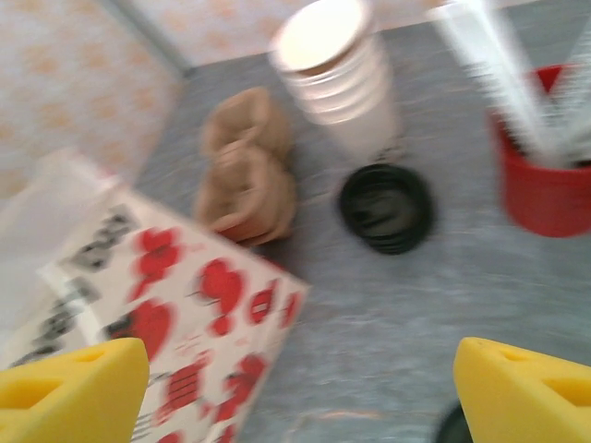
[INFO] fingertips → the red bucket at (547,200): 0.263 metres
